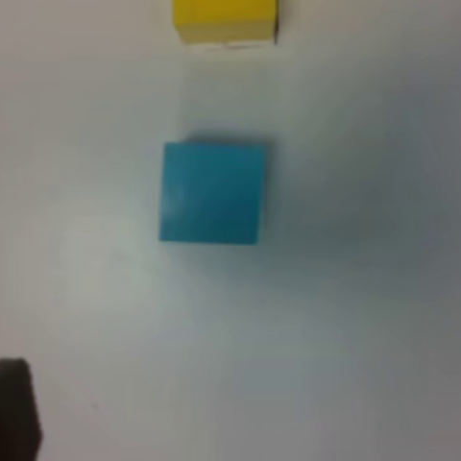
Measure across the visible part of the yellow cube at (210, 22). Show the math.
Actual size ≈ 4.1 cm
Edges: (173, 22), (277, 22)
Size in the image = 277 - 173 = 104 px
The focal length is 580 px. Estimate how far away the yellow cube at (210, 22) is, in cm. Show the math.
Distance from the camera = focal length · actual size / size in the image = 580 · 4.1 / 104 = 22.9 cm
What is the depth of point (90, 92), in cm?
27.2
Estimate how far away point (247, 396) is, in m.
0.28
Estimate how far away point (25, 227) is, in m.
0.28
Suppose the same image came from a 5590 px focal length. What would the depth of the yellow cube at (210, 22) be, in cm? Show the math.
Distance from the camera = focal length · actual size / size in the image = 5590 · 4.1 / 104 = 220.4 cm
